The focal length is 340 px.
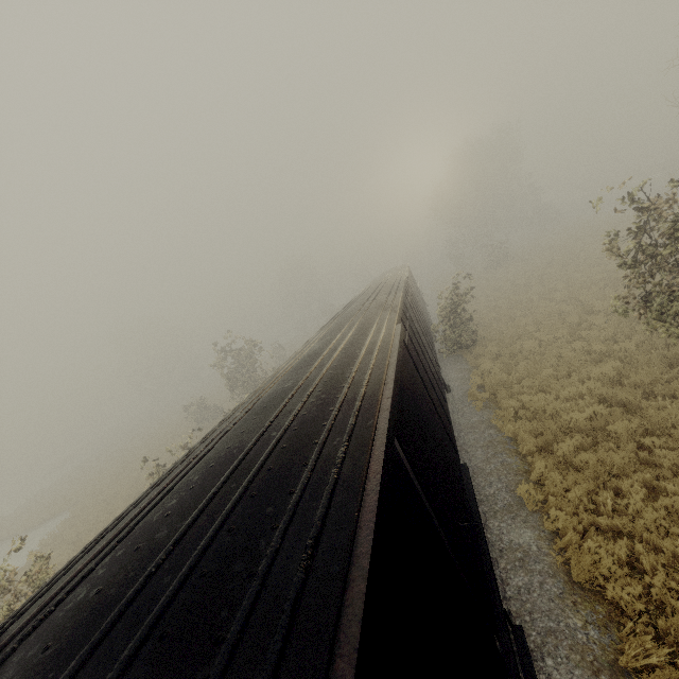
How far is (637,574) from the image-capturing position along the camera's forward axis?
5.92 m

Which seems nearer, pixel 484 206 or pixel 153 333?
pixel 484 206

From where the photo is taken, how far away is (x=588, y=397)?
1034 cm

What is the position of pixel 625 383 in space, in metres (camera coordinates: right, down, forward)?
(8.44, 1.30, 10.02)

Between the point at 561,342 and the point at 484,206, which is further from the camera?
the point at 484,206

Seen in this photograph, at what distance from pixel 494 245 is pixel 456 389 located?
28.0 m

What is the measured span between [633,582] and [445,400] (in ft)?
17.9

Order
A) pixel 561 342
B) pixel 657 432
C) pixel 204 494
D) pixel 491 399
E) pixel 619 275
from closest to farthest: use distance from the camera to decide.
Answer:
pixel 204 494
pixel 657 432
pixel 491 399
pixel 561 342
pixel 619 275

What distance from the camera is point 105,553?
2.71m

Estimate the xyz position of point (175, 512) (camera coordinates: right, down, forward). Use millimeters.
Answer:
(-1364, 1443, 2824)

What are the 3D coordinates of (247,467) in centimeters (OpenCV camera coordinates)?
(-84, 117, 311)

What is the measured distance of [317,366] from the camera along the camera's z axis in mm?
5746

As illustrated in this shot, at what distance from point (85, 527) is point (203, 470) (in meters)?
24.4

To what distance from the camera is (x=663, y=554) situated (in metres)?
5.65

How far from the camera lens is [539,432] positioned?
32.9ft

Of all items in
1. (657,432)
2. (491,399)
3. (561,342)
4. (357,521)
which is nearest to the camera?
(357,521)

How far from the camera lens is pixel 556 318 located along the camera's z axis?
17.1 meters

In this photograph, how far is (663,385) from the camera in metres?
9.54

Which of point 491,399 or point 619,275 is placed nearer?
point 491,399
